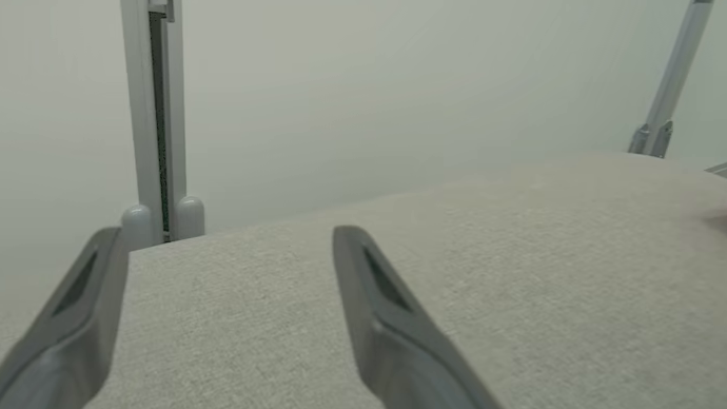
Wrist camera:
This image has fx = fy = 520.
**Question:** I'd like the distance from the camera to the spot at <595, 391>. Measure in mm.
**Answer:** The spot at <595, 391> sits about 267 mm away.

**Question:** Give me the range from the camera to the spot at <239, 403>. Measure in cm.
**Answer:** Approximately 22.7 cm.

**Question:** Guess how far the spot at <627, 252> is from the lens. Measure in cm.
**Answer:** Depth: 40.2 cm.

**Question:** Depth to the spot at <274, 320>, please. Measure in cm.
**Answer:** Around 28.2 cm.

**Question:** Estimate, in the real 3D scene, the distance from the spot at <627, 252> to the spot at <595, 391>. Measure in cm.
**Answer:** My estimate is 16.2 cm.

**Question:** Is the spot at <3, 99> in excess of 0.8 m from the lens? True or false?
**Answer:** False.

